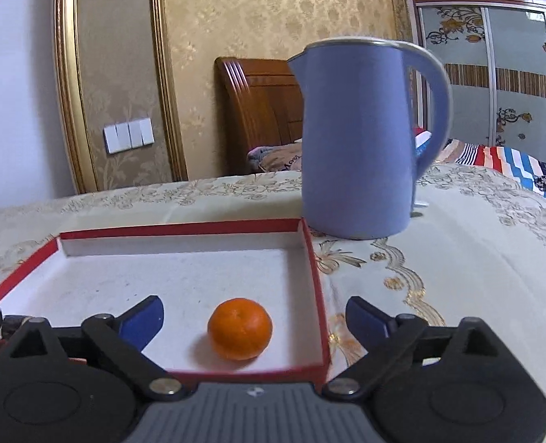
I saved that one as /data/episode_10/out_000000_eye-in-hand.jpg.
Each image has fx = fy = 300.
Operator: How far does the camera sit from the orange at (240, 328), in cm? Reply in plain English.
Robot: Maybe 18.3 centimetres.
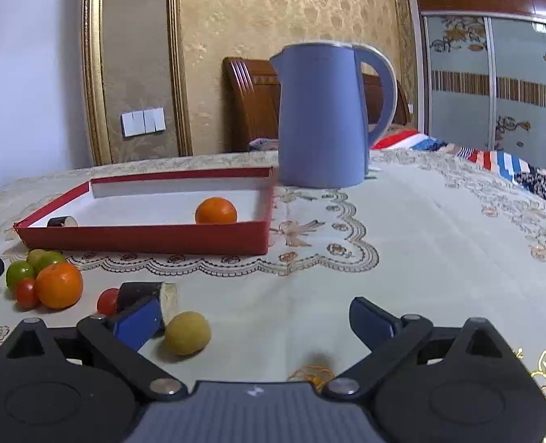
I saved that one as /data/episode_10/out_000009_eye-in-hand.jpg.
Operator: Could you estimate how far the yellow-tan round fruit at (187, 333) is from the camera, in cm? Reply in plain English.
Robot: Roughly 16.1 centimetres.
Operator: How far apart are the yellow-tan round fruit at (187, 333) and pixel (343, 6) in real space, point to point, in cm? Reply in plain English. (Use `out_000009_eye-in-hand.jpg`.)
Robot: That's roughly 229.5 centimetres.
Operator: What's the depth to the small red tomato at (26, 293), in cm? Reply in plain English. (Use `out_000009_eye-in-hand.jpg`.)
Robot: 19.1 centimetres or so.
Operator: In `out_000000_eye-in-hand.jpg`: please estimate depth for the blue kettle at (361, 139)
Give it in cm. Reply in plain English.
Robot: Its depth is about 31.6 centimetres.
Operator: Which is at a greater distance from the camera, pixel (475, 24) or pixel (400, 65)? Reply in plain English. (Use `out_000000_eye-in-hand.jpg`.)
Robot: Pixel (475, 24) is the farther one.
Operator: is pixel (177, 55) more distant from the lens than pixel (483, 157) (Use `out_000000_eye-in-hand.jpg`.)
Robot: nope
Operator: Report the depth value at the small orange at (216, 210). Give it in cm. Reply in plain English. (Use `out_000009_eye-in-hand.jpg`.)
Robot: I'd say 30.1 centimetres.
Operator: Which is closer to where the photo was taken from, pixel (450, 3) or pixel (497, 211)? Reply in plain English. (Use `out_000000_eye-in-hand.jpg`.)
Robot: Should be pixel (497, 211).
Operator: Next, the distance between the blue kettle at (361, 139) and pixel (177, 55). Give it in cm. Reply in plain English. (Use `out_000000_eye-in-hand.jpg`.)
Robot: Somewhere around 99.9 centimetres.
